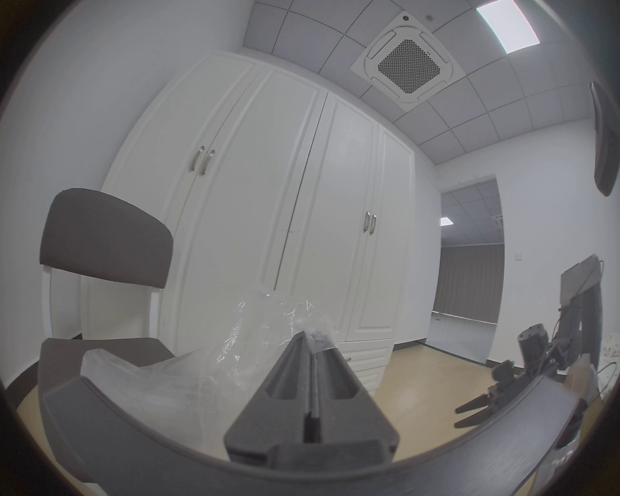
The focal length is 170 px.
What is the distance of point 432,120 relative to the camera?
5.044ft

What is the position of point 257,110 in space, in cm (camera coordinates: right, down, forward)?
(-23.7, -62.2, 60.1)

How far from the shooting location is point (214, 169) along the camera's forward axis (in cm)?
53.8

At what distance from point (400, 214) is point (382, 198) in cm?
17.8

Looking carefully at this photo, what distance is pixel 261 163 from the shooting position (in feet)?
2.002

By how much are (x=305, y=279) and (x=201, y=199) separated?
1.640 feet

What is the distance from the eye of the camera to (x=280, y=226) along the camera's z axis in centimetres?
63.7

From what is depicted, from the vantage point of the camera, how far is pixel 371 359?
0.810 metres

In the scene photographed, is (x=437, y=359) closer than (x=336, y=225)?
No

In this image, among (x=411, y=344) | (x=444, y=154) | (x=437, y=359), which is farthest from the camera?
(x=444, y=154)

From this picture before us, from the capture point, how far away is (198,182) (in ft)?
1.685

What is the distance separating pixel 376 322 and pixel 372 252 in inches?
15.18

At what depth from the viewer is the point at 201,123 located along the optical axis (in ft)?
1.663

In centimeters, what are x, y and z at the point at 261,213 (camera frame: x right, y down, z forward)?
(-18.3, -13.1, 60.8)

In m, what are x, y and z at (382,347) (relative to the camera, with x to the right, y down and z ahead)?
(0.424, 0.576, 0.847)

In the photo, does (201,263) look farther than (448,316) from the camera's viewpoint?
No

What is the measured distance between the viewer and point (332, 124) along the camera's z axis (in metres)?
0.758

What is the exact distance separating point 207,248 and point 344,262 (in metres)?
0.561

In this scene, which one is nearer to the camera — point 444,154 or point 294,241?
point 294,241

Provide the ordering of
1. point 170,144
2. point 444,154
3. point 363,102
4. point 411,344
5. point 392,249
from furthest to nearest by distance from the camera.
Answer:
point 444,154, point 411,344, point 363,102, point 392,249, point 170,144

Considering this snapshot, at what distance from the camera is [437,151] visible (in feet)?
6.664

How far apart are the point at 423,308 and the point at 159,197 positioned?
2.769 meters
